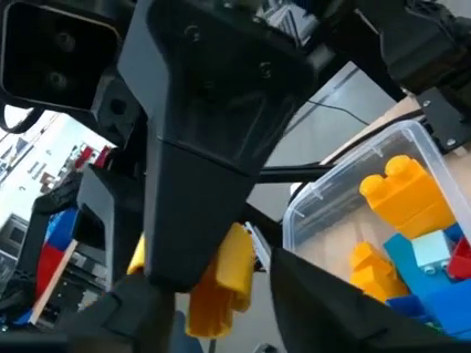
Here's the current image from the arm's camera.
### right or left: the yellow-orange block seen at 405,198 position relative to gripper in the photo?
Right

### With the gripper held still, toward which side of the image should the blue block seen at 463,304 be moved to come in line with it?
Left

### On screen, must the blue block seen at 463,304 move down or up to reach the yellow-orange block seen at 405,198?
Up

